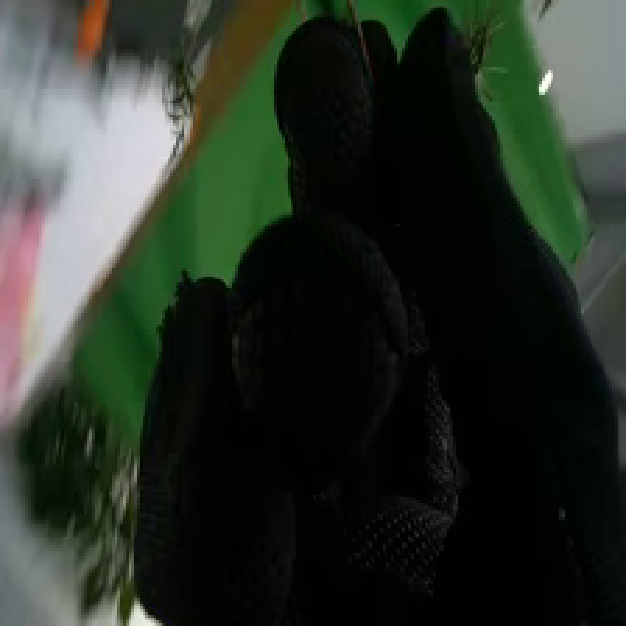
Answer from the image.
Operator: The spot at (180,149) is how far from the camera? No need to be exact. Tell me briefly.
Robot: Around 0.4 meters.
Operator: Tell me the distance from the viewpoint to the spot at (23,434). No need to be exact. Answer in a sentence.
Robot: It's roughly 2.4 meters from the lens.
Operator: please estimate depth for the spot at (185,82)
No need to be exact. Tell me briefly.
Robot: Estimated at 0.3 meters.
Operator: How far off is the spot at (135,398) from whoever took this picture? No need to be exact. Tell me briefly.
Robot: Somewhere near 1.3 meters.
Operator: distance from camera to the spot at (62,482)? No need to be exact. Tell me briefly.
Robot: Estimated at 2.5 meters.
